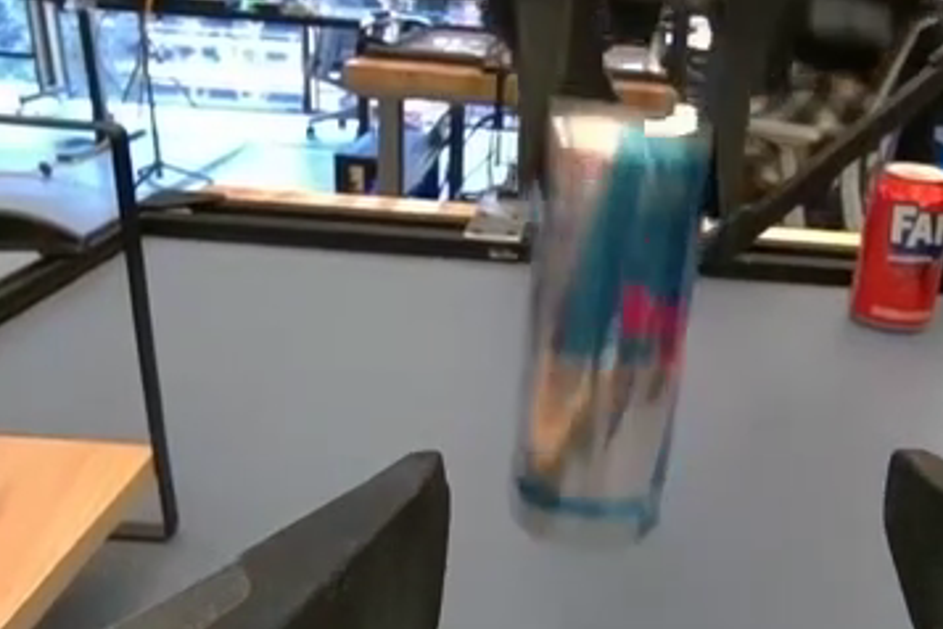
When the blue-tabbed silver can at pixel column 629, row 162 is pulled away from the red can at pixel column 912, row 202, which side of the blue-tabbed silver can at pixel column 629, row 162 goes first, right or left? left
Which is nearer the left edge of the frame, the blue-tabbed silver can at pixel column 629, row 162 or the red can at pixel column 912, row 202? the blue-tabbed silver can
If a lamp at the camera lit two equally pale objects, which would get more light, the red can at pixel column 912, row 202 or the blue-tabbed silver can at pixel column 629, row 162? the blue-tabbed silver can
